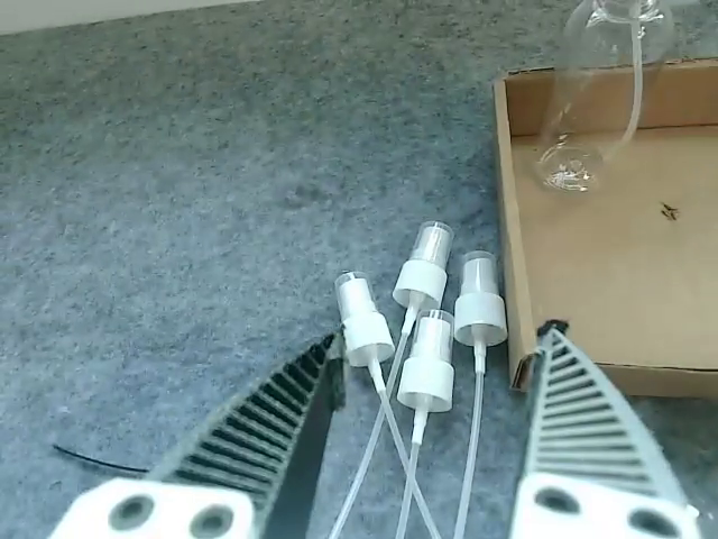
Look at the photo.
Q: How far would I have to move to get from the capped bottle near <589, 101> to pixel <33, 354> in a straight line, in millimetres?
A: 300 millimetres
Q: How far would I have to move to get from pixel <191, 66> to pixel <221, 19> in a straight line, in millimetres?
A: 56 millimetres
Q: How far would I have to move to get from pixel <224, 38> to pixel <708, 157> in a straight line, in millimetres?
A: 325 millimetres
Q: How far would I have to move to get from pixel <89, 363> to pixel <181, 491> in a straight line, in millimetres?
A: 211 millimetres
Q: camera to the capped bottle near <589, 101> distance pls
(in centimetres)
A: 22.4 centimetres
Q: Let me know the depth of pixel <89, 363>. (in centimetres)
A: 25.8 centimetres
